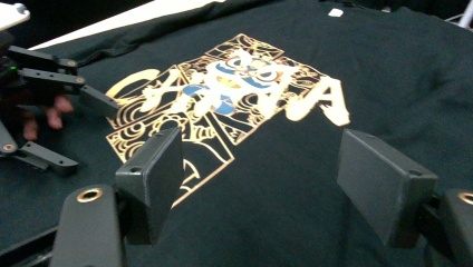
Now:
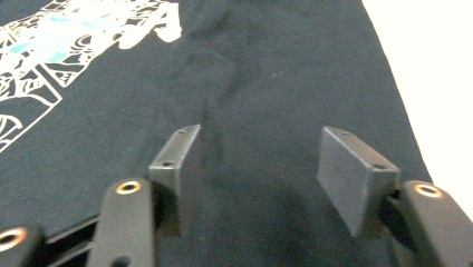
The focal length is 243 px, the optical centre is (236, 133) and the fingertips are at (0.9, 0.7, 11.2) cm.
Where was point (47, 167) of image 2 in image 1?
[227, 233]
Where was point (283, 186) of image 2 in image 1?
out of view
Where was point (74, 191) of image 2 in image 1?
out of view
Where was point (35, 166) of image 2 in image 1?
[215, 227]
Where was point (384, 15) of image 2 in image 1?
out of view
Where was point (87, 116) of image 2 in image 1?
[261, 187]
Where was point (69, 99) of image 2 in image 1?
[241, 161]
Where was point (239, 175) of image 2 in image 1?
out of view
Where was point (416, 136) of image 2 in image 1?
out of view
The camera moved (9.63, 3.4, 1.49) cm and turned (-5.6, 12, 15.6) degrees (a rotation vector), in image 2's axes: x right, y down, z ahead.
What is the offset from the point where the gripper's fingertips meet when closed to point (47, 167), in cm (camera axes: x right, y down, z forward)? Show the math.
In image 1: (227, 233)
Lens distortion: small
Corrected for the turn = (227, 233) rotated by (5.6, -12, -15.6) degrees = (201, 214)
Shift in x = 201 - 47 = 154 px
Pixels from centre = 201 - 236 = -35 px
Depth = (focal length × move right - pixels from centre × move ahead) / shift = (243 × 9.63 - (-35) × 1.49) / 154 = (2340.09 - (-52.15)) / 154 = 2392.24 / 154 = 15.5 cm
Right of the camera = (x - centre x) × depth / focal length = (47 - 236) × 15.5 / 243 = -12.1 cm
Down from the camera = (y - centre y) × depth / focal length = (167 - 133) × 15.5 / 243 = 2.2 cm
From the fingertips = (right, down, depth) - fingertips = (-12.1, 2.2, 15.5) - (0.9, 0.7, 11.2) = (-13.0, 1.5, 4.3) cm
Between the fingers? no
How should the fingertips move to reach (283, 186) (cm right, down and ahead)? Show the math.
In image 1: out of view, so can't triangulate
Estimated depth ≈ 12.5 cm
Right of the camera = (x - centre x) × depth / focal length = (283 - 236) × 12.5 / 243 = 2.4 cm
Down from the camera = (y - centre y) × depth / focal length = (186 - 133) × 12.5 / 243 = 2.7 cm
From the fingertips = (right, down, depth) - fingertips = (2.4, 2.7, 12.5) - (0.9, 0.7, 11.2) = (1.5, 2.0, 1.3) cm
Between the fingers? no
